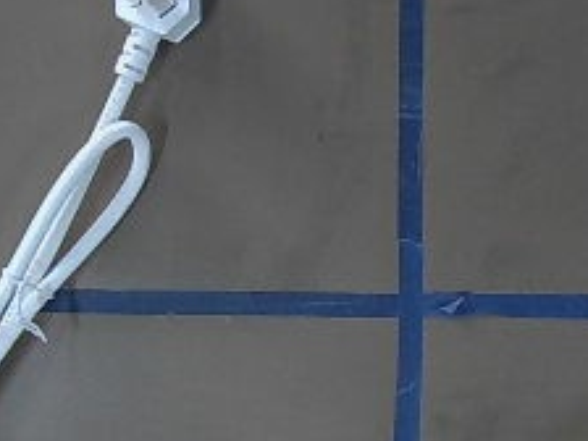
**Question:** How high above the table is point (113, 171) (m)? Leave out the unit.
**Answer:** 0.000

